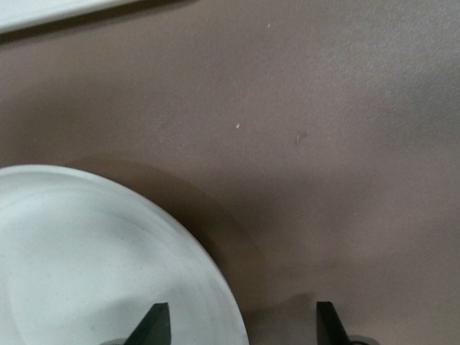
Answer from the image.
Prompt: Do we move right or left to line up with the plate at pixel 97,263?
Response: Left, judging by the image.

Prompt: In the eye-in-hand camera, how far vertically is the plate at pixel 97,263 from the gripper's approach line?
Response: 2.2 cm up in the tool frame.

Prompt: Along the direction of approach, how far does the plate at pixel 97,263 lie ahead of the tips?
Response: Estimated 1.4 cm.

